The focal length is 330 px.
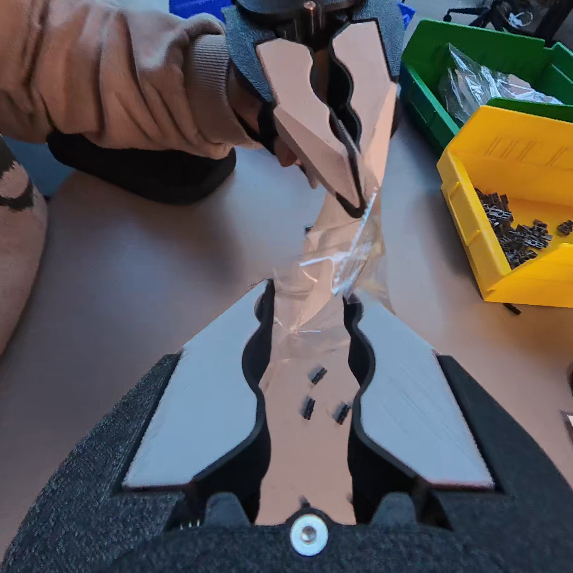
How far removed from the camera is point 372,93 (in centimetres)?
16.5

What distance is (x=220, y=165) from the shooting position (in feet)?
1.265

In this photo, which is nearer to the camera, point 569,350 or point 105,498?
point 105,498

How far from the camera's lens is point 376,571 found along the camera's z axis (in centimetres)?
4.3

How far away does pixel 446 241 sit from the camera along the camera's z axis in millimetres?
395

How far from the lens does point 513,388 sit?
286 millimetres

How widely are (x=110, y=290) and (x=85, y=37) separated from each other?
8.03 inches

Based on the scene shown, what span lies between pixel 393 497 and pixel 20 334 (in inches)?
11.70

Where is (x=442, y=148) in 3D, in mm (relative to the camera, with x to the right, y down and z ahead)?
(224, -191, 478)

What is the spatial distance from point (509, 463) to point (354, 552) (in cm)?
3.7

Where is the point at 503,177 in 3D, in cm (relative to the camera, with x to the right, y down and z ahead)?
(29.3, -14.3, 44.0)

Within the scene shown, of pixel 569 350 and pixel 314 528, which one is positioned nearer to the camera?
pixel 314 528

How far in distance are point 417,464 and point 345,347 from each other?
23.2 cm

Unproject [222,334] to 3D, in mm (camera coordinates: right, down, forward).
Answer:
(-19, 15, 103)

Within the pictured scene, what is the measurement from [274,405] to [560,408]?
0.265 m

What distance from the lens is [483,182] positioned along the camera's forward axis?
1.465 ft

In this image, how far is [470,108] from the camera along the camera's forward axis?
51.0cm

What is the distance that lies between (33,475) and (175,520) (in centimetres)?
21.8

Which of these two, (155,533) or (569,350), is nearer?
(155,533)

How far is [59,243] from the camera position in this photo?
31.5cm

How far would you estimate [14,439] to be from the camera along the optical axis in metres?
0.220
